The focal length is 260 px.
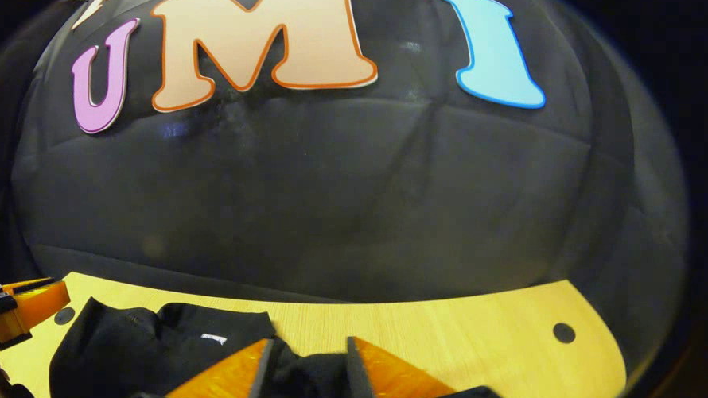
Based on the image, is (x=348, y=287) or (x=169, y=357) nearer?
(x=169, y=357)

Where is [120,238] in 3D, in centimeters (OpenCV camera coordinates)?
(-49.1, 6.8, 38.9)

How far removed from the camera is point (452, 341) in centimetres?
26.5

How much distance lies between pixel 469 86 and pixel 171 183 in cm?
49.5

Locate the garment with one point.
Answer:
(134, 361)

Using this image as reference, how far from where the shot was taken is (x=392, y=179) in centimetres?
36.3

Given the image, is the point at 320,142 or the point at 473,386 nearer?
the point at 473,386

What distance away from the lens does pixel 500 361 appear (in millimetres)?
223

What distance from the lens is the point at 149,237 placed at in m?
0.391

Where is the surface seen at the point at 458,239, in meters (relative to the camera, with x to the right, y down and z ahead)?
(0.163, 0.062, 0.378)

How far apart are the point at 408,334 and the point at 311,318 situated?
129 millimetres

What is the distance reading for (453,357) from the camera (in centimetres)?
23.9

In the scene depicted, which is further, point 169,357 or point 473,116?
point 473,116

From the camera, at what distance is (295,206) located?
37.7cm

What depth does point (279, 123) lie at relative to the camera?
1.133 ft

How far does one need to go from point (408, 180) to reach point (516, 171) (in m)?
0.179

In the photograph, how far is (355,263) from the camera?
39.6cm

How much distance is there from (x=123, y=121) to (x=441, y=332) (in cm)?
64.4
